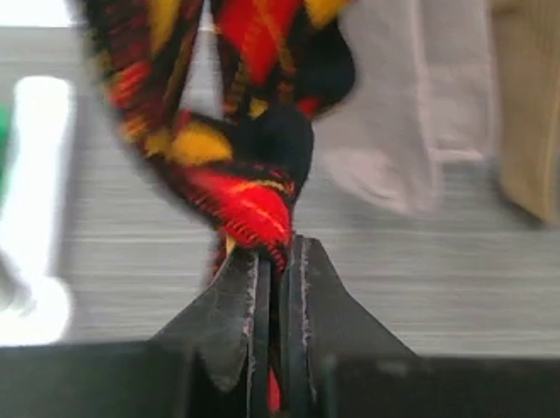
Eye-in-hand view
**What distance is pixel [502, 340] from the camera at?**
Close to 36.9 cm.

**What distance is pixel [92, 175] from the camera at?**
Close to 43.9 cm.

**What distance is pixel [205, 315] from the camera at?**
Close to 9.7 cm.

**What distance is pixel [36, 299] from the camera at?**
Close to 34.2 cm.

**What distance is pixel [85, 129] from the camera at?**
Close to 46.4 cm.

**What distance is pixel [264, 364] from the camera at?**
Close to 8.2 cm.

